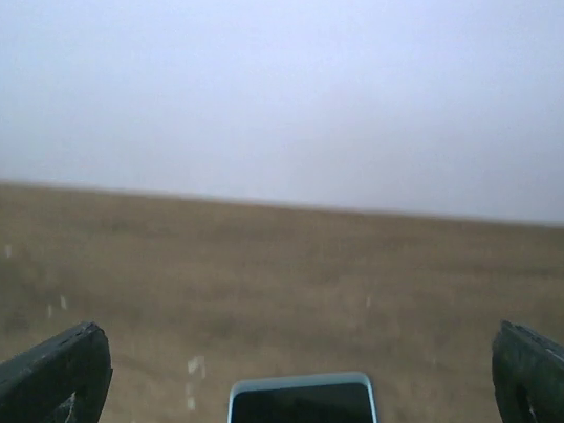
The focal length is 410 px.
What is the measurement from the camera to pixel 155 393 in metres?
0.474

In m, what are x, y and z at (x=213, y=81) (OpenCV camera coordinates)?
(-0.092, -0.176, 0.548)

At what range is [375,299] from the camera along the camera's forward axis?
520mm

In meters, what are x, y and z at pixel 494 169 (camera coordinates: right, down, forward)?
(0.282, -0.056, 0.531)

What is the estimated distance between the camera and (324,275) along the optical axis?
0.560m

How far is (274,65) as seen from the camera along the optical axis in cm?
50.8

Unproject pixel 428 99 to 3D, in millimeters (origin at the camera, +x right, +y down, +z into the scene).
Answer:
(178, -136, 487)

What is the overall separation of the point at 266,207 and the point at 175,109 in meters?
0.209

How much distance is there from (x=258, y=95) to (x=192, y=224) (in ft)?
0.805

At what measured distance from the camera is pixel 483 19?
40.9 cm

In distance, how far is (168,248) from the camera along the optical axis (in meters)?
0.639

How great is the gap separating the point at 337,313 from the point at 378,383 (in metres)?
0.099

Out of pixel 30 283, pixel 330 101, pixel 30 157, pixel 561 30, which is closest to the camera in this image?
pixel 561 30

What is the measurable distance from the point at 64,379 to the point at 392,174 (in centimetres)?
54.7

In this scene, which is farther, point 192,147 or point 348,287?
point 192,147

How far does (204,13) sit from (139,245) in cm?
36.3

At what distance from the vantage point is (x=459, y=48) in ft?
1.429

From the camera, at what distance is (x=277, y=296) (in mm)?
547

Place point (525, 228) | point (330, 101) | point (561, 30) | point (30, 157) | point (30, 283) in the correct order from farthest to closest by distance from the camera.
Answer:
1. point (30, 157)
2. point (30, 283)
3. point (525, 228)
4. point (330, 101)
5. point (561, 30)

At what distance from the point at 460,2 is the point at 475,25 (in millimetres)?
30

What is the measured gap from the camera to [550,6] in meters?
0.385

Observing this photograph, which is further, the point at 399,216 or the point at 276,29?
the point at 399,216

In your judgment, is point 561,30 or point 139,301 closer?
point 561,30
